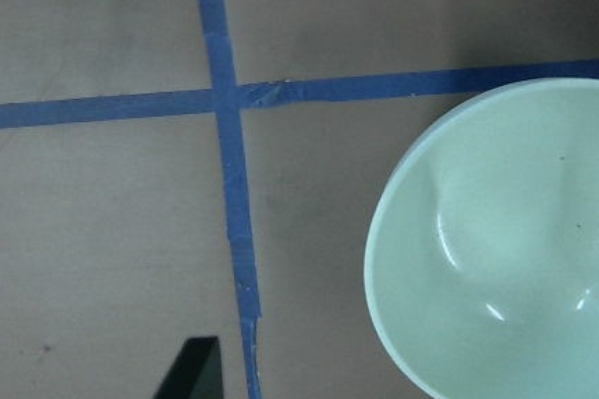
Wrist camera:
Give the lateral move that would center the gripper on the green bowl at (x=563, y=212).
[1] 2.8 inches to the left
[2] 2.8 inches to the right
[2] 2.8 inches to the right
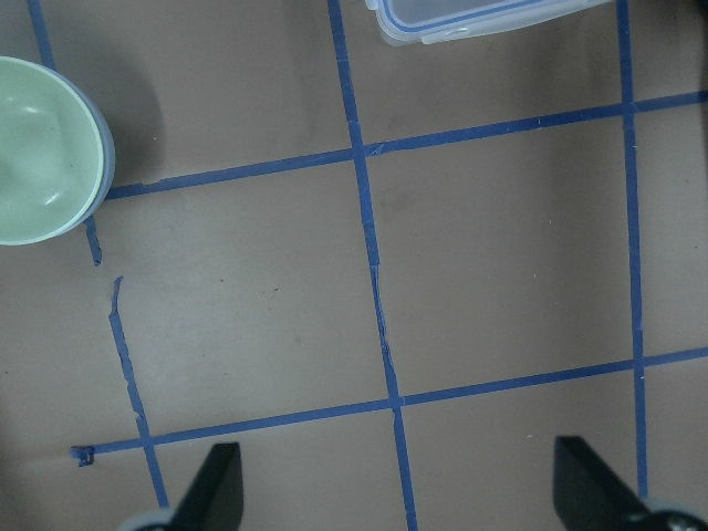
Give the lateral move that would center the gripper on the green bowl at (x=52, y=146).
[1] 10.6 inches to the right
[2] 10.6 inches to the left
[2] 10.6 inches to the left
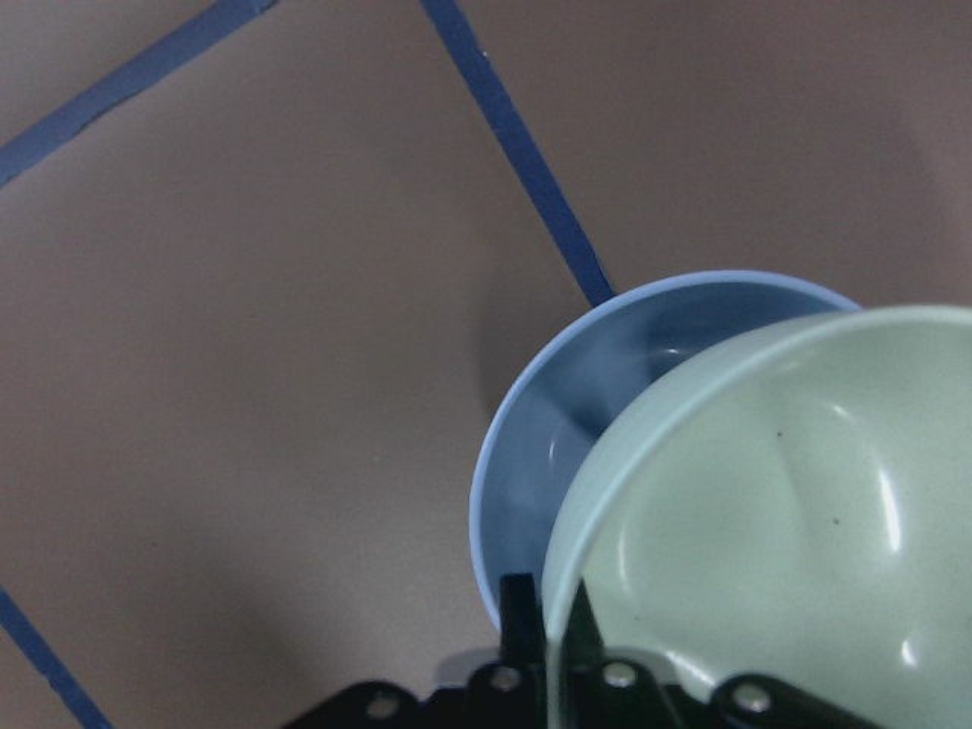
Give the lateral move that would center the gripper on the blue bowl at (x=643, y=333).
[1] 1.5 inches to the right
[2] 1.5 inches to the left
[1] 1.5 inches to the right
